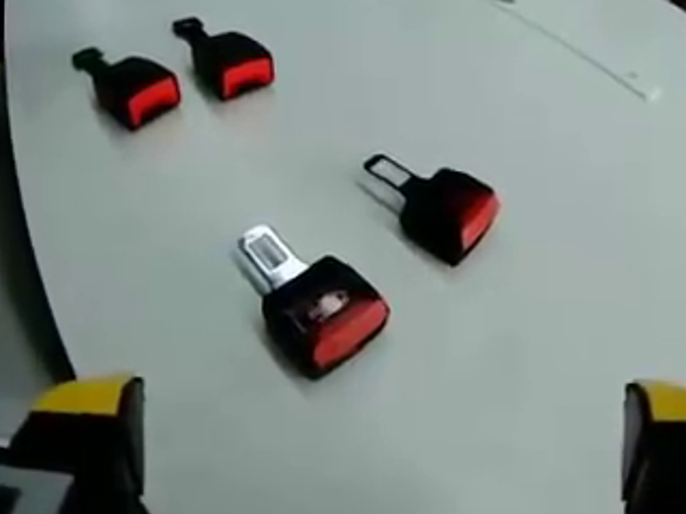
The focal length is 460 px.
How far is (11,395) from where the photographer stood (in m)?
0.19

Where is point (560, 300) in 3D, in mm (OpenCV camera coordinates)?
(131, 30, 254)

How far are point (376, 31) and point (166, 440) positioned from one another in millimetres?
407

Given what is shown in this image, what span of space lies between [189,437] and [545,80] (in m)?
0.43

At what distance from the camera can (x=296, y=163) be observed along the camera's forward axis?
0.983 ft

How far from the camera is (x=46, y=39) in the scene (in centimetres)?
37.8

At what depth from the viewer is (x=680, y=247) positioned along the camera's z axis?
28.5cm

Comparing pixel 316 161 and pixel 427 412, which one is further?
pixel 316 161

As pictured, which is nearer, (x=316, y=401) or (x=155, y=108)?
(x=316, y=401)

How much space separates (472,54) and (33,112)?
1.387 feet

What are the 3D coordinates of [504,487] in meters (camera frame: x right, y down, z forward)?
(0.076, 0.115, 0.191)

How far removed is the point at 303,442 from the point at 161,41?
1.239ft

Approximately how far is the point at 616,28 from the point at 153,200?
2.171 feet

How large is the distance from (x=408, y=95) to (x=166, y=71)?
19.7 cm

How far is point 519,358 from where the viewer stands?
231 mm

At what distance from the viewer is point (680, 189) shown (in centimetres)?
32.5

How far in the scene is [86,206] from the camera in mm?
262

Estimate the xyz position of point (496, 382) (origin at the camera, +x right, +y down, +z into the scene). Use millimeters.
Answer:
(79, 68, 223)

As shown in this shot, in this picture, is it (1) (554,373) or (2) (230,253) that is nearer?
(1) (554,373)

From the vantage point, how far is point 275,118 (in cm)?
32.5

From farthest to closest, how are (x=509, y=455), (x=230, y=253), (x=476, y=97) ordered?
1. (x=476, y=97)
2. (x=230, y=253)
3. (x=509, y=455)

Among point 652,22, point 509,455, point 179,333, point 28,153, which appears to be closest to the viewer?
point 509,455

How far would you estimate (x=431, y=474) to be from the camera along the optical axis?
0.639 feet
